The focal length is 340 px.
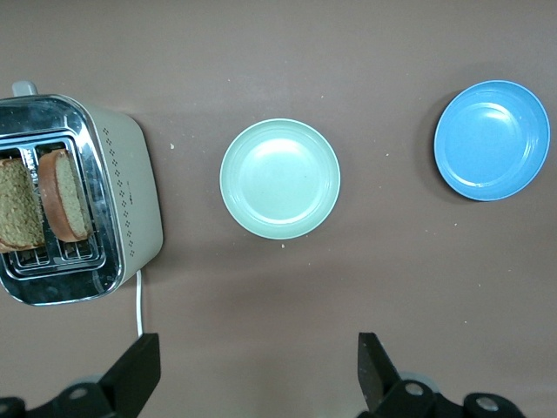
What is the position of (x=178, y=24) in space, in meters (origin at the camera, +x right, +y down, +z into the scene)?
(-0.164, -0.300, 0.534)

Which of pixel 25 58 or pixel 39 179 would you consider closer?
pixel 39 179

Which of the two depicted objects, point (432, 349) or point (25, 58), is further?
point (432, 349)

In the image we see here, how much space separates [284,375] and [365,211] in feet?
1.135

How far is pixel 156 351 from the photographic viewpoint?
14.8 cm

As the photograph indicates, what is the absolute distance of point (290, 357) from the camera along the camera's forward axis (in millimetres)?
631

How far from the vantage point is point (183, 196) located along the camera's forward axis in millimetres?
577

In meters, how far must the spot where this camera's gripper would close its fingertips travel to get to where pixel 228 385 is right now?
0.549

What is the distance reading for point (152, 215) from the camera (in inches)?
20.92

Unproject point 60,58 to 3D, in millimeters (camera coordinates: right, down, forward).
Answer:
(-354, -247, 535)

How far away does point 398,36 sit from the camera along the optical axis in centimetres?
54.9

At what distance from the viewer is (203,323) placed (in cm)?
61.5

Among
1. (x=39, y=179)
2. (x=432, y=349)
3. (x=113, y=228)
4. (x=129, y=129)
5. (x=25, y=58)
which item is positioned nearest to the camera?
(x=39, y=179)

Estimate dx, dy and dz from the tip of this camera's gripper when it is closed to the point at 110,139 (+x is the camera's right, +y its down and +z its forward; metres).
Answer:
(-0.205, -0.154, 0.259)

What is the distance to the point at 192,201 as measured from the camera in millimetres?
579

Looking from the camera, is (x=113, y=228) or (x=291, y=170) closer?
(x=113, y=228)

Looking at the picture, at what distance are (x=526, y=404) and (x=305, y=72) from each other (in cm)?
76.5

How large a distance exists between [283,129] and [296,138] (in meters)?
0.027

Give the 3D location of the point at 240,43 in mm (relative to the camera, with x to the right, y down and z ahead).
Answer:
(-66, -274, 542)

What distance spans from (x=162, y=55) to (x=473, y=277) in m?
0.666

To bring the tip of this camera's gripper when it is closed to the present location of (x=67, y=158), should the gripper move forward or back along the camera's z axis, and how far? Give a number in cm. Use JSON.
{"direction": "forward", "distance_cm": 21.6}

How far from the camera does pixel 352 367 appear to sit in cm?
63.9

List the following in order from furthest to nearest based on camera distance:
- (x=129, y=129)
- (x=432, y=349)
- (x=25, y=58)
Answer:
1. (x=432, y=349)
2. (x=25, y=58)
3. (x=129, y=129)

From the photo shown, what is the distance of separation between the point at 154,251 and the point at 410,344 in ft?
1.627

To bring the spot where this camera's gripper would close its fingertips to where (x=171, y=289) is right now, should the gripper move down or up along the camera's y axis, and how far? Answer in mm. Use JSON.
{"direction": "down", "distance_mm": 75}

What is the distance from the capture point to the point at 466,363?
0.646 m

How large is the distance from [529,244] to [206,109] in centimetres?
62.4
